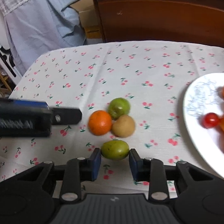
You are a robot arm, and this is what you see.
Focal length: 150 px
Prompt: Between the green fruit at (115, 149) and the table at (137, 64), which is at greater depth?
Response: The table is further away.

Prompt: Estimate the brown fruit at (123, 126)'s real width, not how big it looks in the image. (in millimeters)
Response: Approximately 31 mm.

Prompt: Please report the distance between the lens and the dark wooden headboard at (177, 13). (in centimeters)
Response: 28.3 cm.

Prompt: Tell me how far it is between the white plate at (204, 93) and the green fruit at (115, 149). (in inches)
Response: About 6.7 in apart.

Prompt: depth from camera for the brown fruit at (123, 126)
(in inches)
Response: Estimated at 7.3 in.

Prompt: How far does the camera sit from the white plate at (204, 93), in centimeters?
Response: 20.9 cm from the camera.

